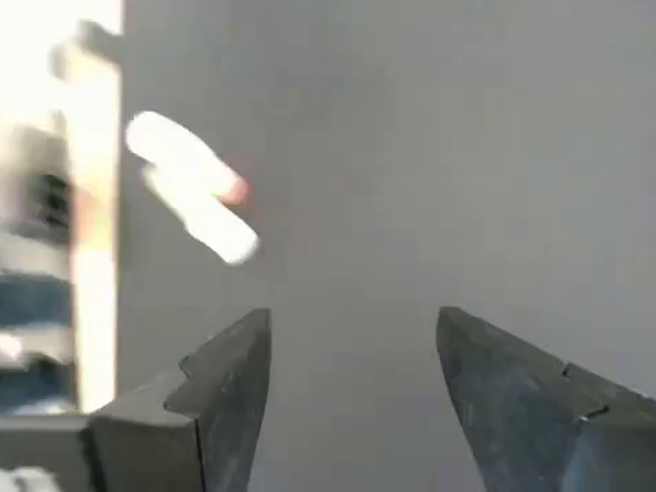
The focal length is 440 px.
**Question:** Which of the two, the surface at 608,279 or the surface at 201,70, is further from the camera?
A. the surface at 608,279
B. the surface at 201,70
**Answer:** B

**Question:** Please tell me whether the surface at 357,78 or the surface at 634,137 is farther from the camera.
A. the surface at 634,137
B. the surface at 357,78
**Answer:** B

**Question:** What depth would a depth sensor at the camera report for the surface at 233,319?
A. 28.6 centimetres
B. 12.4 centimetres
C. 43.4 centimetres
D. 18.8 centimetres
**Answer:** A

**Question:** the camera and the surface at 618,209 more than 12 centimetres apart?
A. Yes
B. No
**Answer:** A

